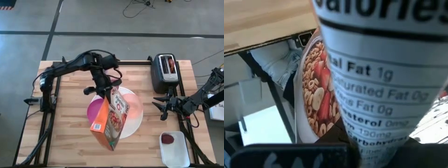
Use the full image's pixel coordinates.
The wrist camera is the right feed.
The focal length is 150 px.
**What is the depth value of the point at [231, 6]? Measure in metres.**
0.3 m.

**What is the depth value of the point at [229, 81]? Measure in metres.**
2.0 m.

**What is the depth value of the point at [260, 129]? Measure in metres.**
2.8 m.

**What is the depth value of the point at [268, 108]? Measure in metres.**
2.9 m.

